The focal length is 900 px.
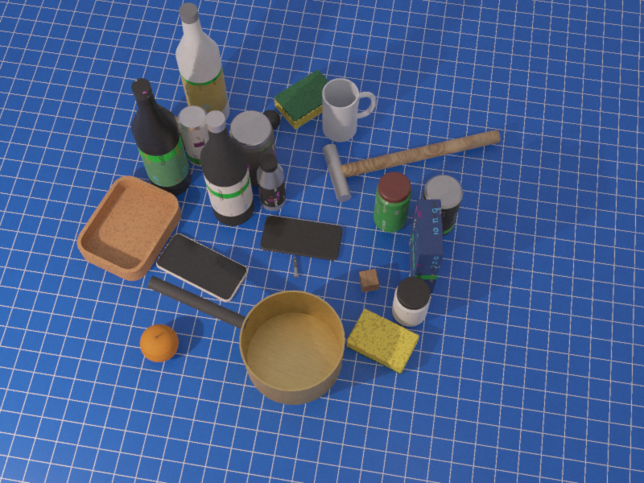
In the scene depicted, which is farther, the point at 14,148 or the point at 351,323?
the point at 14,148

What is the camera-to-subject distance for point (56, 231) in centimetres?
162.7

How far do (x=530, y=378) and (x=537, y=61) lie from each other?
651 millimetres

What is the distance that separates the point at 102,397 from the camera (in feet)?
4.92

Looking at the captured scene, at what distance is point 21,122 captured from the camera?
5.657 ft

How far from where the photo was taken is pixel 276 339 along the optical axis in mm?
1536

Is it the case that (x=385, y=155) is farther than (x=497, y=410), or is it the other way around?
(x=385, y=155)

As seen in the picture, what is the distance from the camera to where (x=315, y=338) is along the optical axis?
153.6 cm

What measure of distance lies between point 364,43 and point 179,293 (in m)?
0.67

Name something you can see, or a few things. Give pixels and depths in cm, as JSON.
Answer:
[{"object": "bottle", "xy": [200, 65], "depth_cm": 154.2}]

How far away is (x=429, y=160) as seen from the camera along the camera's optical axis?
1685 millimetres

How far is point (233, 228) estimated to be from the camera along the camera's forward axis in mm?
1628

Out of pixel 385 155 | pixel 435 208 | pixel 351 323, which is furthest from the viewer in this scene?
pixel 385 155

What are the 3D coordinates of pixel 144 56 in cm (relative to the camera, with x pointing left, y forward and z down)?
(35.4, 178.7, -36.8)

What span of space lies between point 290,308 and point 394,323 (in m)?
0.18

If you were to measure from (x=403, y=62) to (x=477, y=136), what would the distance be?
229mm

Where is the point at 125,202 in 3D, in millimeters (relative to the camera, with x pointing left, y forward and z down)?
(362, 1648, -72)

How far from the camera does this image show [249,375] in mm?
1484
